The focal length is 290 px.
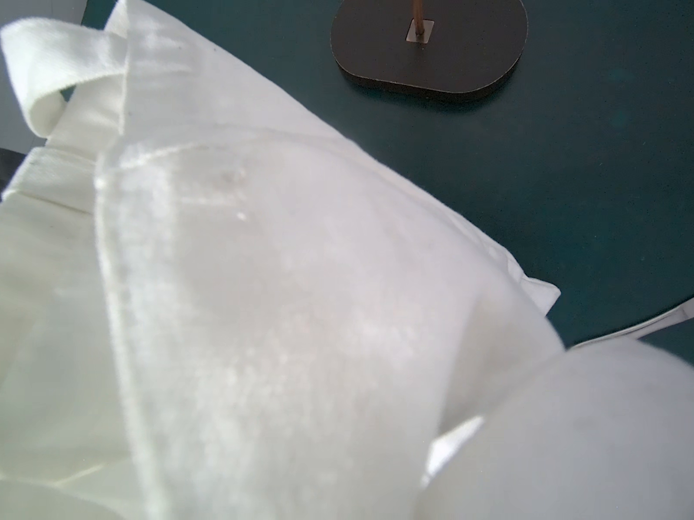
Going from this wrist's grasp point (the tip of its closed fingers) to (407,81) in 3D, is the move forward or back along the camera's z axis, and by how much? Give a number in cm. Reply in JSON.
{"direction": "forward", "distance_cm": 23.5}

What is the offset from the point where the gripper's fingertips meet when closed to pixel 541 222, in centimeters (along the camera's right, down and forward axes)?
(19.1, -8.6, 20.1)

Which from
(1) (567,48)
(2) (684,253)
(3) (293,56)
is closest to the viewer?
(2) (684,253)

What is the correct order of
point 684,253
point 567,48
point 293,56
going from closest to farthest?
point 684,253
point 567,48
point 293,56

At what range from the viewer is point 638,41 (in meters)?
0.29

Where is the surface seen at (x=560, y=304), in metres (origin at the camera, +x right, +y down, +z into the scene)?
(0.204, 0.040, 0.285)

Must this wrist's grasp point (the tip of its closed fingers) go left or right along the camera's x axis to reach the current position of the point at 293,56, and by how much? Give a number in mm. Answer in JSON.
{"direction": "left", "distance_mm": 77}

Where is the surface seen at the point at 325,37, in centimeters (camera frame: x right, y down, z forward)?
(-3.0, -27.8, 38.7)

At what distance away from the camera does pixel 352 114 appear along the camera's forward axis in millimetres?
363

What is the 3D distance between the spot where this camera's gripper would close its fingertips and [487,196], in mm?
284

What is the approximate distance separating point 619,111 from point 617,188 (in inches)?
2.86

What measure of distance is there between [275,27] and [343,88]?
0.489ft

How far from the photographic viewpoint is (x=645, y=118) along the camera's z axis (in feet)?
0.93

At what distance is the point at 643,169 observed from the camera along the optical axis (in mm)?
279

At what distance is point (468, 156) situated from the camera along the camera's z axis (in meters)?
0.32

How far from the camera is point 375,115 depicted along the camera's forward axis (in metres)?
0.35

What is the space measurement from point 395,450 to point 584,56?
0.40m

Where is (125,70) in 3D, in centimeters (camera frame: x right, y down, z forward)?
(-7.8, -6.2, 10.0)

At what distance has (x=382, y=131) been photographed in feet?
1.15

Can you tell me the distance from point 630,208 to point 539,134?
0.341 feet

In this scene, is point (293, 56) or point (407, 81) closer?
point (407, 81)

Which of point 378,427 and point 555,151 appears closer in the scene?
point 378,427

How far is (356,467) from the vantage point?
9.5cm

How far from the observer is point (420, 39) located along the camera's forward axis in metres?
0.33

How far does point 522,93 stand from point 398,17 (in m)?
0.16

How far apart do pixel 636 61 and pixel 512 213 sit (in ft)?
0.59

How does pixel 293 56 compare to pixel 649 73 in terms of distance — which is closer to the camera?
pixel 649 73
